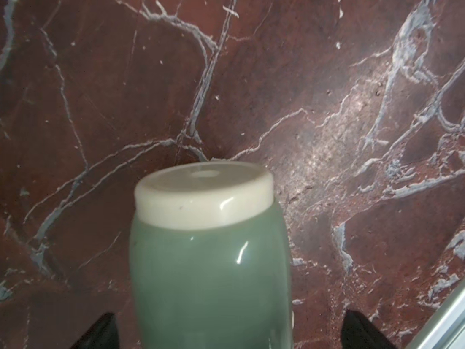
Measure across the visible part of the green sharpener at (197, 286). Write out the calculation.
Actual size ≈ 5.4 cm
Endpoints: (132, 293), (290, 277)
Size in pixels = √((290 − 132)² + (293 − 277)²) = 159 px
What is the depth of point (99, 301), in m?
0.169
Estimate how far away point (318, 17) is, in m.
0.153
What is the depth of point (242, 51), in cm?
15.2
